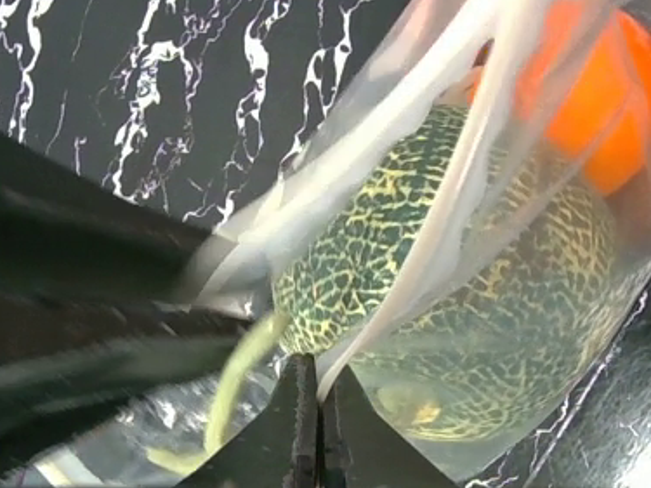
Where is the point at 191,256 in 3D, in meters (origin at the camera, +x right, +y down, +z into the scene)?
(-0.030, 0.003, 0.152)

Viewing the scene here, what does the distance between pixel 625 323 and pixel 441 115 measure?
181mm

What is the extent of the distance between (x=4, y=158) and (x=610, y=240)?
0.171 m

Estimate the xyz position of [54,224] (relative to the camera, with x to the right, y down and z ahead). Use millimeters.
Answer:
(-52, -4, 130)

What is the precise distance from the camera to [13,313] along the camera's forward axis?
11.1 centimetres

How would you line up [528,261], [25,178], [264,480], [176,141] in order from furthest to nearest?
[176,141] → [528,261] → [25,178] → [264,480]

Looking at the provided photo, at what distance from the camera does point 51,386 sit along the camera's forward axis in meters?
0.127

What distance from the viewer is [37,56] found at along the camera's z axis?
54.7 cm

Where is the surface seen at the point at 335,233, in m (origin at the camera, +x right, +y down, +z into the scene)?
(0.003, -0.003, 0.205)

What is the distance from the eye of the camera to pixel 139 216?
0.140 metres

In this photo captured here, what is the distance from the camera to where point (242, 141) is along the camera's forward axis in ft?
1.453

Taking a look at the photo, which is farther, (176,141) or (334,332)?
(176,141)

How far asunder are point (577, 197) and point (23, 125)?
18.87 inches

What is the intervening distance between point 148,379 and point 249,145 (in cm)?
30.6

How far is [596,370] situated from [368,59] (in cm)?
20.7

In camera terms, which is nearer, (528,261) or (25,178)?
(25,178)

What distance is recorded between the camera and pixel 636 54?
0.248m

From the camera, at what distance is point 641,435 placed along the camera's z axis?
31.9 centimetres

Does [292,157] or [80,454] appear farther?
[80,454]

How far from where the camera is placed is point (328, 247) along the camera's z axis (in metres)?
0.205

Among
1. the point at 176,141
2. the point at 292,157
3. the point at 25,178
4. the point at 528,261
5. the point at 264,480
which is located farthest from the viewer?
the point at 176,141

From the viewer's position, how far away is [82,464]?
493 millimetres

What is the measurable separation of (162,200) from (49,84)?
153mm
